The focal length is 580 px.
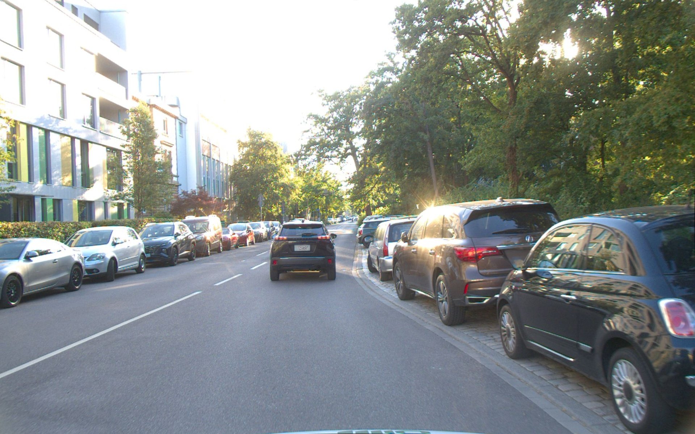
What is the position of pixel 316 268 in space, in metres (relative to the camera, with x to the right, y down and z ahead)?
(-0.93, 1.33, 14.91)

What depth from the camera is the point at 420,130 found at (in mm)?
31688

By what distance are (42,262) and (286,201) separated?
2514 inches

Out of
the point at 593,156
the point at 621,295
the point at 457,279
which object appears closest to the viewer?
the point at 621,295

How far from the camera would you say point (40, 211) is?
106 feet

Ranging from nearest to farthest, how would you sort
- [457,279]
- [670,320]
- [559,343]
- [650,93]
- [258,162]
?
[670,320]
[559,343]
[457,279]
[650,93]
[258,162]

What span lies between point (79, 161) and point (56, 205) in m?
3.53

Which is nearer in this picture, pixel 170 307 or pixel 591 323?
pixel 591 323

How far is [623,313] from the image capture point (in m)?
4.09

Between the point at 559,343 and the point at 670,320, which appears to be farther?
the point at 559,343

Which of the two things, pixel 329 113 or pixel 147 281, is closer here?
pixel 147 281

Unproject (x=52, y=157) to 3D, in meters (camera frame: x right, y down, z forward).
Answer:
(-17.39, -3.08, 33.78)

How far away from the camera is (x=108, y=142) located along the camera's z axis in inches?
1622

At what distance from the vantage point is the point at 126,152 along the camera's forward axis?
39.7 m

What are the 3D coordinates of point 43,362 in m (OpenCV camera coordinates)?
(-3.52, 1.61, 6.64)

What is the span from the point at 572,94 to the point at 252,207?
64033 mm

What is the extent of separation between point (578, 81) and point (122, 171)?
1304 inches

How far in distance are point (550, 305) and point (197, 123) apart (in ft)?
209

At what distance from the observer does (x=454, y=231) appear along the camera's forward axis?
27.2 ft

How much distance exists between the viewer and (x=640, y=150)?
34.6ft

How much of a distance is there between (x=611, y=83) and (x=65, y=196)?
1231 inches

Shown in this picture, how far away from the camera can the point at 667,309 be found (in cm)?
387

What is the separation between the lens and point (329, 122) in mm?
77583
